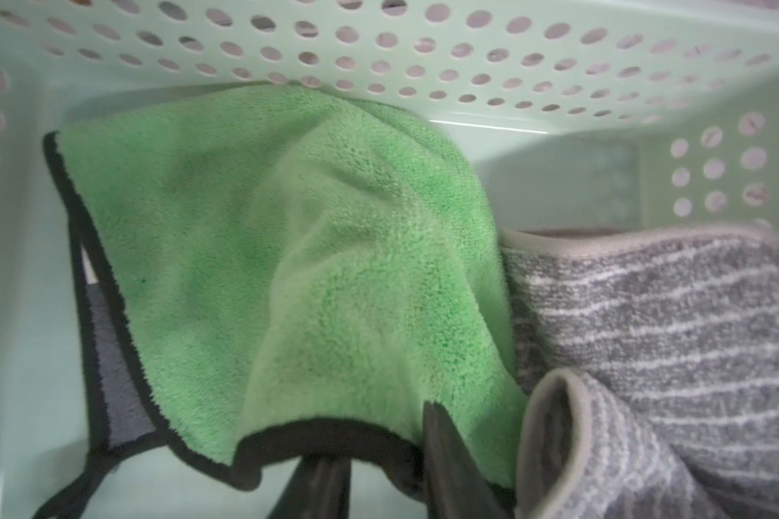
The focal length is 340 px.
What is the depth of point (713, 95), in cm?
15.0
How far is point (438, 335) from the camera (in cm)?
11.1
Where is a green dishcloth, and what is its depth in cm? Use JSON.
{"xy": [282, 218], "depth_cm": 13.3}
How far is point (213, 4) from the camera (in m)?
0.110
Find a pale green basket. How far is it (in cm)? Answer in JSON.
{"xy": [631, 108], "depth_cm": 16.2}
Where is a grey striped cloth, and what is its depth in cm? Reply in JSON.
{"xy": [708, 322], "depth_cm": 12.1}
